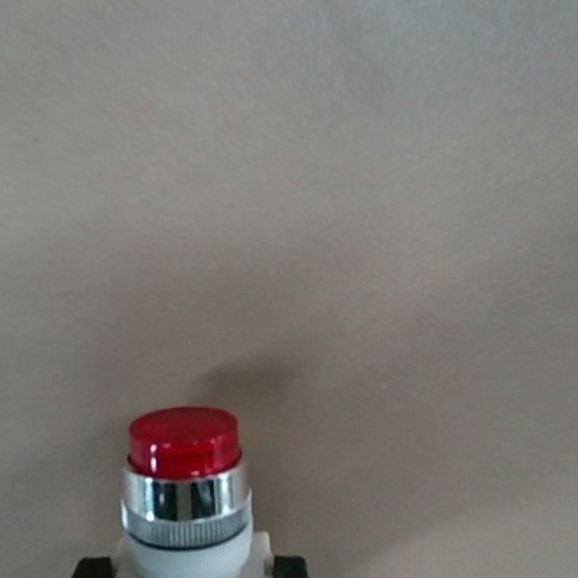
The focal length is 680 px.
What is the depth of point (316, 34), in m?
0.143
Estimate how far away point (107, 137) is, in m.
0.147
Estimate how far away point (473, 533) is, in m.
0.176
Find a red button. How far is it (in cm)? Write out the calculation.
Location: (188, 442)
Edge pixels: (130, 444), (239, 444)
Size in the image = 239 - 130 = 109 px
True size: about 2.2 cm
Depth = focal length * true size / size in the image = 680 * 2.2 / 109 = 13.7 cm
